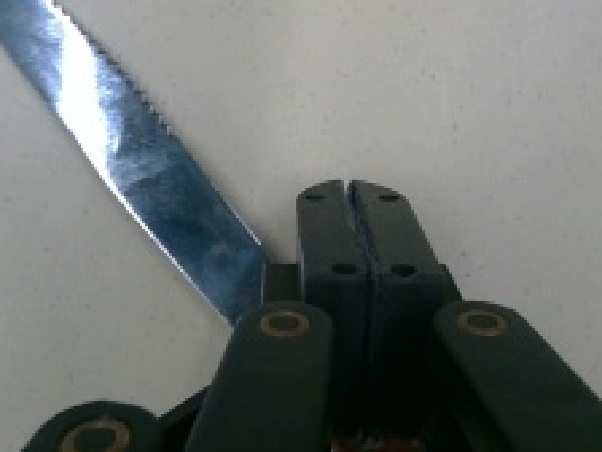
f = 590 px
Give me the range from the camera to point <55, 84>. 10.9 centimetres.
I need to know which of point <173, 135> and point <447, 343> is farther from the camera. Point <173, 135>.
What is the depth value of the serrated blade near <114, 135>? 10.9 centimetres.
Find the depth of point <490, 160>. 11.3 centimetres.
